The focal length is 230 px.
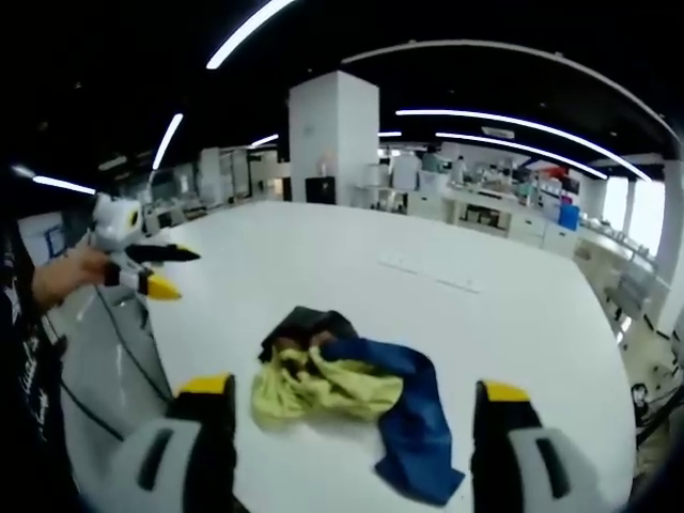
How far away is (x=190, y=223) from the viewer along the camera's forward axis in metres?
1.261

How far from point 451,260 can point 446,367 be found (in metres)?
0.425

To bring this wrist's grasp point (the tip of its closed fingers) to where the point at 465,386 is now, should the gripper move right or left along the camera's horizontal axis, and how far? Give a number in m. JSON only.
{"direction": "right", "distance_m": 0.146}

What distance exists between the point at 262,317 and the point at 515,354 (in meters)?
0.469

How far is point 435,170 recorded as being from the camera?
218.4 cm

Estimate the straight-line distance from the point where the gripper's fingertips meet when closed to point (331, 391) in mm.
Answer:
127

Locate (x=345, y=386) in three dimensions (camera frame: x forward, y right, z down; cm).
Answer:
(21.9, -0.5, 11.9)

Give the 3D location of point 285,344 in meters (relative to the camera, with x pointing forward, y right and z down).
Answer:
(0.280, -0.086, 0.093)

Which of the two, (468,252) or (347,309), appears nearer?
(347,309)

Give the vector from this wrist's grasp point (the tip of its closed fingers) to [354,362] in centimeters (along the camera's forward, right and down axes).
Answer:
(11.6, -0.7, 4.6)

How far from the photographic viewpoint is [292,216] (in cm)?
113.8

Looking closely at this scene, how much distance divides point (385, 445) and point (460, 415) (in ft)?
0.325

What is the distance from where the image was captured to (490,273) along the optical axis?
0.564 m

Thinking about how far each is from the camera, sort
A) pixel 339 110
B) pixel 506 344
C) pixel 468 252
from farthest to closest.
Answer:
pixel 339 110 → pixel 468 252 → pixel 506 344

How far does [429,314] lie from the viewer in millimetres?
410

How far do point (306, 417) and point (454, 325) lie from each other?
29.8 cm

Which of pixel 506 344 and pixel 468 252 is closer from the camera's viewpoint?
pixel 506 344

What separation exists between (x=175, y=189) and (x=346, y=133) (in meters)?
4.140

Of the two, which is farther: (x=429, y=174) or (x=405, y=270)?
(x=429, y=174)

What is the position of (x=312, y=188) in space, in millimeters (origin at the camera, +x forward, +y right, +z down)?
(2712, -489, -1098)

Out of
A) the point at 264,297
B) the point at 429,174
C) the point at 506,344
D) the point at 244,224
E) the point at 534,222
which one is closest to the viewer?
the point at 506,344

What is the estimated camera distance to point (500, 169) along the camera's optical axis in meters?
4.044

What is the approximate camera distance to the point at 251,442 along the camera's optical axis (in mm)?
193

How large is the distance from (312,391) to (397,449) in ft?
0.379

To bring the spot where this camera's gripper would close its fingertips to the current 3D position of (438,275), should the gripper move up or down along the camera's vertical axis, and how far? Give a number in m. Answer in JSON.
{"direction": "up", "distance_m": 0.053}

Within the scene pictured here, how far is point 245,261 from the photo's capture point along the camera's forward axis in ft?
2.098

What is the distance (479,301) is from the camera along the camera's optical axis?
17.55 inches
